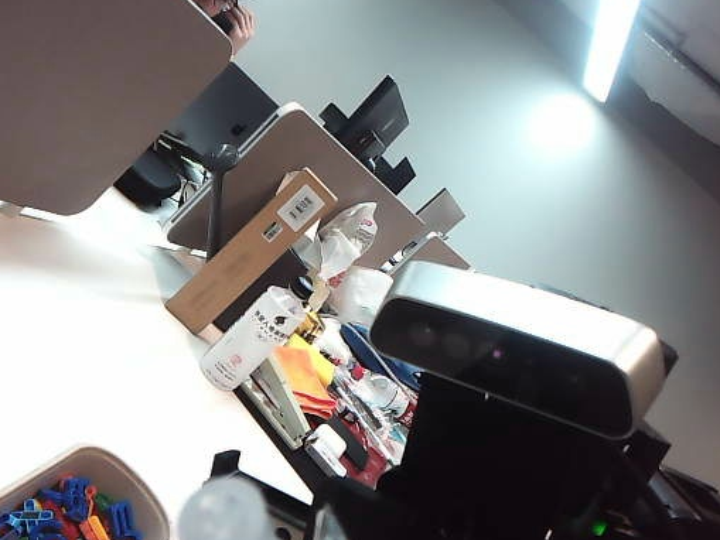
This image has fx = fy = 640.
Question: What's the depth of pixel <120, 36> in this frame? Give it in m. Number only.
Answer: 0.673

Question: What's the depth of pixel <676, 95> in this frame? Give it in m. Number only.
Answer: 3.743

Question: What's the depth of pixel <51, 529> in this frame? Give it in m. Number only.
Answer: 0.438

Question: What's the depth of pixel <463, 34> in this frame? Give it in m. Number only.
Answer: 4.107

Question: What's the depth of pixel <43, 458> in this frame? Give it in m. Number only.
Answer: 0.534

